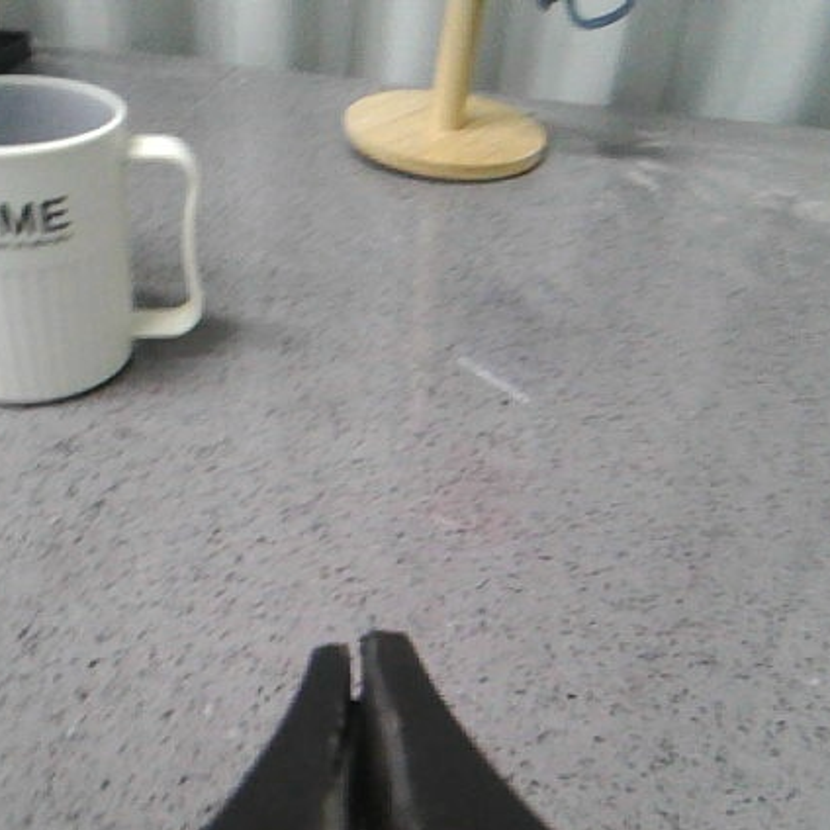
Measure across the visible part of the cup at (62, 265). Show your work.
Actual size ≈ 11.7 cm
Edges: (14, 77), (93, 384)
Size in the image = √((93 − 14)² + (384 − 77)²) = 317 px
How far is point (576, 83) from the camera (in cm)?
73.9
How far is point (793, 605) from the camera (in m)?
0.296
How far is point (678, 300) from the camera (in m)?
0.461
